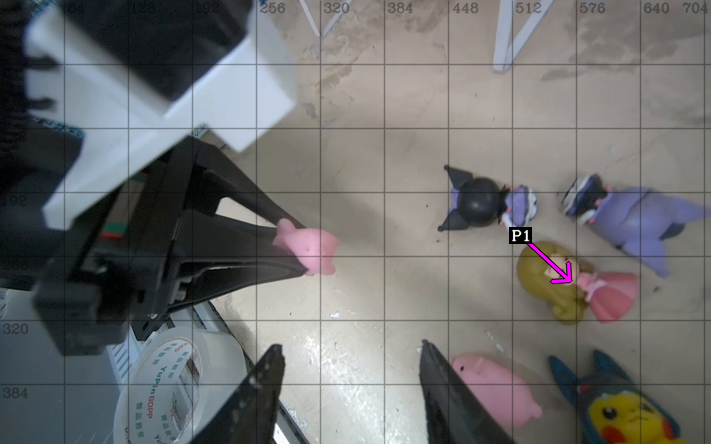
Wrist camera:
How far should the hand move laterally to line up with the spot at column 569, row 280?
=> 132 millimeters right to line up with the spot at column 569, row 280.
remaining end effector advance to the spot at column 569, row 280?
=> Roughly 55 millimeters ahead of the tips.
